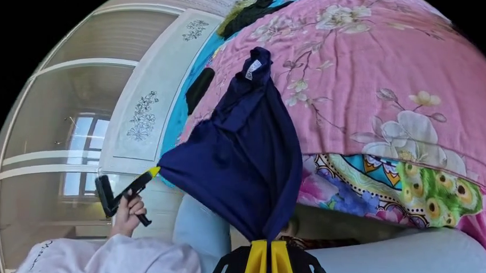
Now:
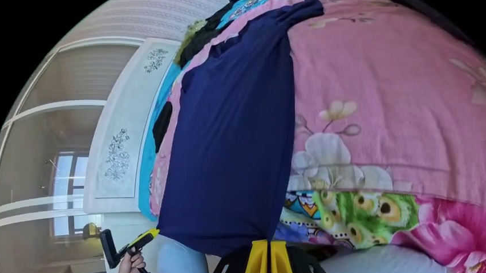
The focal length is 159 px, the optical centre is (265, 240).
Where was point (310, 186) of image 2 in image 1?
[397, 156]
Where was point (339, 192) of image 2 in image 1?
[423, 167]
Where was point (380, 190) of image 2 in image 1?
[456, 173]
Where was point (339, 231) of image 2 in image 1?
[416, 205]
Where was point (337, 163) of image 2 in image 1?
[425, 141]
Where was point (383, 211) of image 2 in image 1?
[459, 191]
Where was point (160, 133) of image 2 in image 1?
[196, 96]
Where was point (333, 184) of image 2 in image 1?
[419, 158]
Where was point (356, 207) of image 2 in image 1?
[438, 184]
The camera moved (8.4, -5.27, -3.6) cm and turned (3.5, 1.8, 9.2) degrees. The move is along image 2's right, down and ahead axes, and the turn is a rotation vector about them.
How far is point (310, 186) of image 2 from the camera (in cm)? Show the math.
Same point in image 1: (397, 156)
Lens distortion: too large to triangulate
Depth by eye ≈ 18.7 cm
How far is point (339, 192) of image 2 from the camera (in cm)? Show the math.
Same point in image 1: (423, 167)
Lens distortion: too large to triangulate
Depth by eye ≈ 16.6 cm
